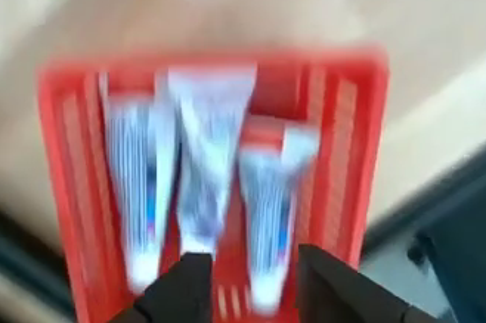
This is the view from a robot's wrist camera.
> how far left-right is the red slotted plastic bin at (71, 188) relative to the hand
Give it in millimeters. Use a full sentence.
The TCP must translate sideways to align with the red slotted plastic bin at (71, 188), by 62mm to the left.
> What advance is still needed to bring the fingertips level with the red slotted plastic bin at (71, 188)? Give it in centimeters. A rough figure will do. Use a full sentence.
In the pointing direction, the distance still to close between the jaws and the red slotted plastic bin at (71, 188) is 7cm.
